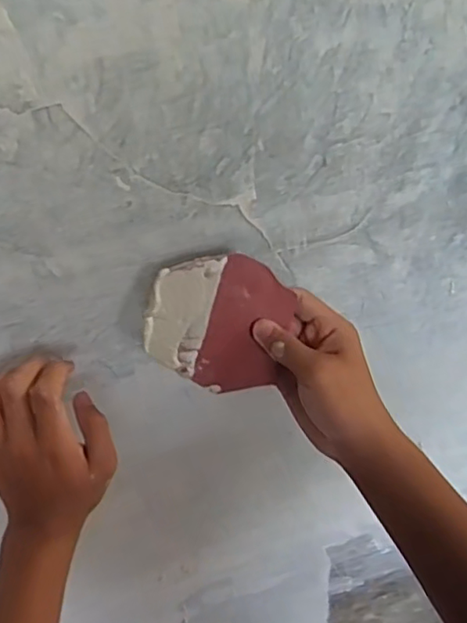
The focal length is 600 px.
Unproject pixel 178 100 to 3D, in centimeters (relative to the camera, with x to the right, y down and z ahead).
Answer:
(-3.3, -12.6, 35.9)

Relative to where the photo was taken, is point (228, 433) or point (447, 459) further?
point (447, 459)

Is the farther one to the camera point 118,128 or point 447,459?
point 447,459

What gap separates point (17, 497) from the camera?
42.9 cm

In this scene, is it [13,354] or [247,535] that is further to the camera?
[247,535]

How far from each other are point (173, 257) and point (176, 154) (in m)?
0.079

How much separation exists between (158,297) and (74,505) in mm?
162

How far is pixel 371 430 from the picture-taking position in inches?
15.63

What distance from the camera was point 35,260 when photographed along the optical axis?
15.82 inches

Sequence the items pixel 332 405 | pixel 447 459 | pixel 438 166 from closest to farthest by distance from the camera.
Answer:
pixel 332 405 < pixel 438 166 < pixel 447 459

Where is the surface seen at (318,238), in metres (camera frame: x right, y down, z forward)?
(0.064, -0.055, 0.451)

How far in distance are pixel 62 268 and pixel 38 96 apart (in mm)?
118

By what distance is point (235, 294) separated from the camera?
42.2 centimetres

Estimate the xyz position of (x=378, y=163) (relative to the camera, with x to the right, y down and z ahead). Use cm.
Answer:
(10.2, -10.4, 42.4)

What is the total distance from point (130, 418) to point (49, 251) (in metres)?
0.188

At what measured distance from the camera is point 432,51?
1.245ft

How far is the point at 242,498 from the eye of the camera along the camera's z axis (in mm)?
667

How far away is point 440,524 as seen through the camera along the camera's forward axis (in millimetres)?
402

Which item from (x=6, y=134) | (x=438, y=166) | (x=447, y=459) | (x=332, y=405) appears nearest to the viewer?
(x=6, y=134)

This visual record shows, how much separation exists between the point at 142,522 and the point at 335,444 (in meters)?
0.315

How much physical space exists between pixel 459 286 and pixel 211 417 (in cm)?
24.8

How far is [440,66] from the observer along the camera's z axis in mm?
389

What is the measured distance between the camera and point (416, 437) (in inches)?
26.36
